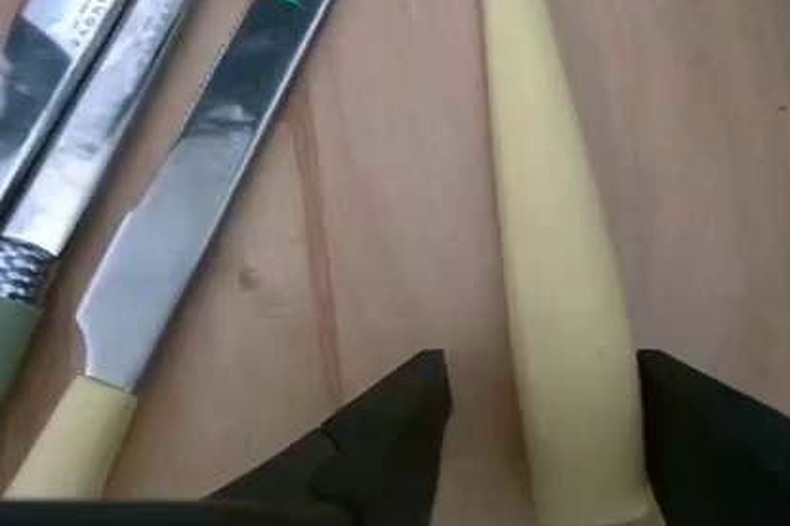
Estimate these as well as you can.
Is the knife blade at (226, 94) on the left or right of the gripper as seen in the photo?
Left.

vertical offset, wrist-cam image, gripper line to the knife blade at (226, 94)
Roughly is fine.
Up by 5cm.

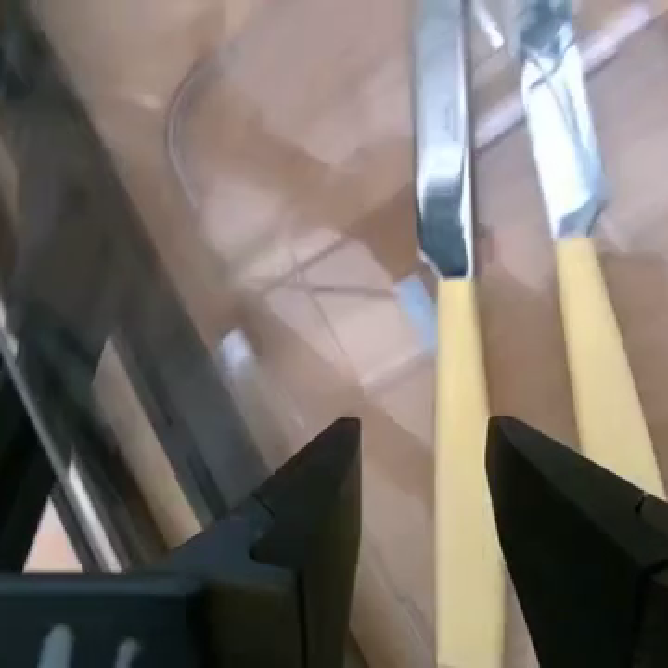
Is the yellow-handled knife at (455, 401) on the left or right of the gripper as seen in the photo?
Right.

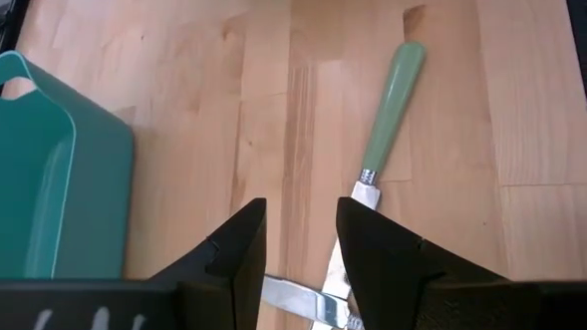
Is the knife at (386, 118) on the left or right of the gripper as seen in the photo?
Right.

